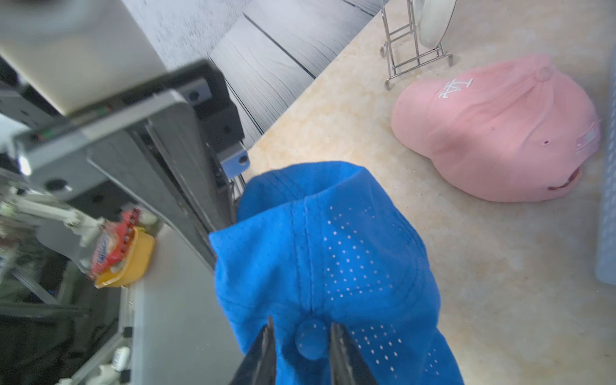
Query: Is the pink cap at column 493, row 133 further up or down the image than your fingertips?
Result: Up
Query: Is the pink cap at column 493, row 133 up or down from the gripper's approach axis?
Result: Up
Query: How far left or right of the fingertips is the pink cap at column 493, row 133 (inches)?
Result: 9.1 inches to the right
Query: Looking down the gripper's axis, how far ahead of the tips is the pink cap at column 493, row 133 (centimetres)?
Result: Approximately 21.2 centimetres
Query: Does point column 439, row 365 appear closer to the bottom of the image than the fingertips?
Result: Yes
